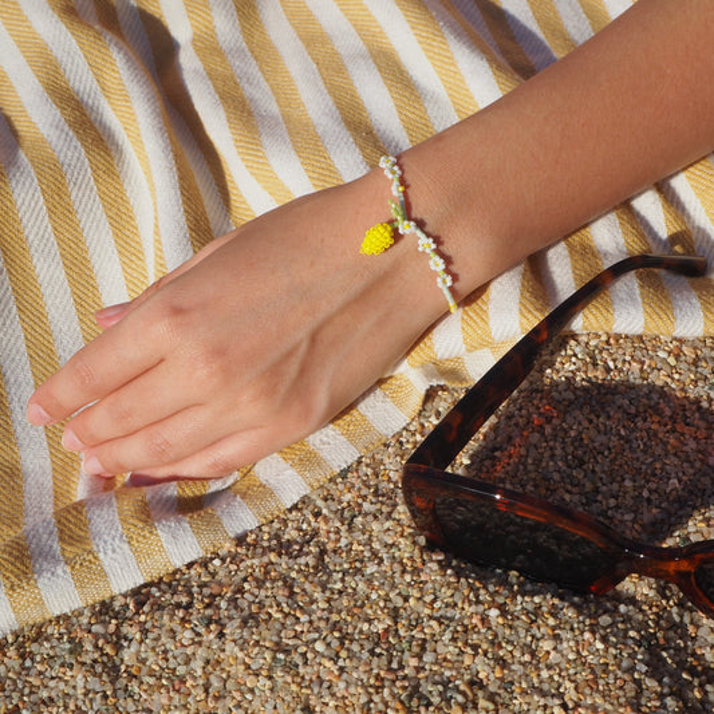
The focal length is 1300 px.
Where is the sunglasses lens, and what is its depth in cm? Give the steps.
Location: (523, 543)
Endpoints: (437, 516), (608, 569)
Apparent size = √((608 − 437)² + (569 − 516)²) = 179 px
Physical size ≈ 5.4 cm
Distance from the camera = focal length × physical size / apparent size = 1300 × 5.4 / 179 = 39.2 cm
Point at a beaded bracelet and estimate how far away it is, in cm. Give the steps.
Location: (406, 227)
Endpoints: (379, 160), (450, 311)
Apparent size = √((450 − 379)² + (311 − 160)²) = 167 px
Physical size ≈ 5.4 cm
Distance from the camera = focal length × physical size / apparent size = 1300 × 5.4 / 167 = 42.0 cm
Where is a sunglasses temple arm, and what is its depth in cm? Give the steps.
Location: (525, 359)
Endpoints: (407, 461), (702, 257)
Apparent size = √((702 − 407)² + (461 − 257)²) = 359 px
Physical size ≈ 11.4 cm
Distance from the camera = focal length × physical size / apparent size = 1300 × 11.4 / 359 = 41.3 cm
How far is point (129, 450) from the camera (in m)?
0.422
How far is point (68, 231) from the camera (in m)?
0.464
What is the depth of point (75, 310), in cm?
45.8
